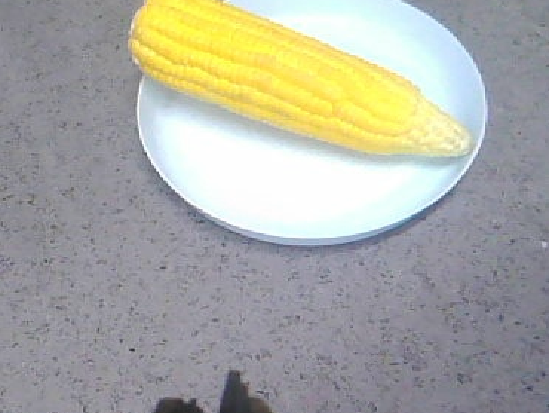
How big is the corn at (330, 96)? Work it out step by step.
Real size ≈ 18.0 cm
Opposite edges: (133, 19), (467, 151)
Size in pixels = sqrt((467 - 133)^2 + (151 - 19)^2) = 359 px
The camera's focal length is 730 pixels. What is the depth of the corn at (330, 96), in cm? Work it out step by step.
Distance = focal length * real size / size in pixels = 730 * 18.0 / 359 = 36.6 cm
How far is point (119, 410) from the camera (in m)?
0.32
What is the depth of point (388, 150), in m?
0.36
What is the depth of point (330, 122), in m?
0.36
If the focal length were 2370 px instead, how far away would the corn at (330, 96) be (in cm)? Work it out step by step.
Distance = focal length * real size / size in pixels = 2370 * 18.0 / 359 = 118.8 cm
